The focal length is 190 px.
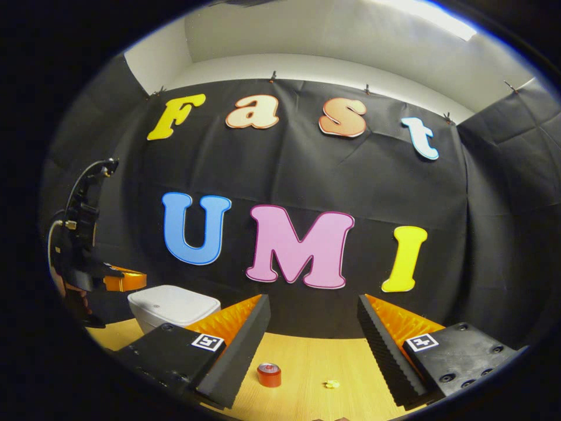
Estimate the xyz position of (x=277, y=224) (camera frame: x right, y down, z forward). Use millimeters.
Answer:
(-11, 51, 610)

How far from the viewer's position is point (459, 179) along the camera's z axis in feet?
1.828

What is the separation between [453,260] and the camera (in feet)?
1.710

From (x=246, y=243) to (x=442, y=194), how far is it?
32.27 inches

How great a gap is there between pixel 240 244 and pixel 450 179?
0.943 metres

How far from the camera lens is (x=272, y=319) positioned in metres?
0.616

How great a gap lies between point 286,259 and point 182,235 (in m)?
0.414

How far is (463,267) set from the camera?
50.7 centimetres

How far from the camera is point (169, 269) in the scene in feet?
2.143

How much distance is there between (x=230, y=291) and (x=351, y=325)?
1.656 feet

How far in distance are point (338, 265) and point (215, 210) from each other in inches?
18.75

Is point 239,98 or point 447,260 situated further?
point 239,98

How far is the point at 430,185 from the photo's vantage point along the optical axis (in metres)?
0.571

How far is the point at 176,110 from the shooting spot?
0.704 meters

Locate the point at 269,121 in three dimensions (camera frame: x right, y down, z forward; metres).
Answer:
(-0.059, -0.408, 0.681)

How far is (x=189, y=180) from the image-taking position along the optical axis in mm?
670

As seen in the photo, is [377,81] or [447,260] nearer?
[447,260]

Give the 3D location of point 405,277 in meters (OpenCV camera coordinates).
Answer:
(0.467, 0.292, 0.548)

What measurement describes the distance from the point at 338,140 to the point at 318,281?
595 mm

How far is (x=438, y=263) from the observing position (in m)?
0.533
